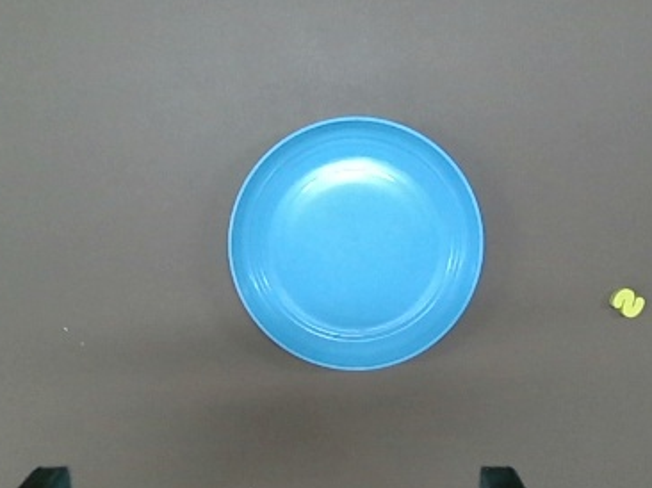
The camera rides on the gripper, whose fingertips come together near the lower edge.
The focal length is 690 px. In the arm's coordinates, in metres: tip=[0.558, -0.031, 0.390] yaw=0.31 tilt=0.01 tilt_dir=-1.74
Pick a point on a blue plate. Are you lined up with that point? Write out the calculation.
Blue plate: pixel (357, 239)
Spot straight below the gripper: (311, 252)
Gap right in the image ≈ 0.037 m
Gap up in the image ≈ 0.010 m
Image right, in the arm's axes = (cos(yaw), sin(yaw)) = (cos(0.31), sin(0.31)) = (0.952, 0.305)
Image up, in the arm's axes = (-sin(yaw), cos(yaw)) = (-0.305, 0.952)
Move = gap right × image right + gap up × image up = 0.037 × (0.952, 0.305) + 0.010 × (-0.305, 0.952) = (0.032, 0.021) m
New position = tip + move = (0.558, -0.031) + (0.032, 0.021) = (0.590, -0.010) m
Distance to move = √(0.032² + 0.021²) = 0.038 m
Lined up (within 0.02 m)? 0.038 ≥ 0.02, so no
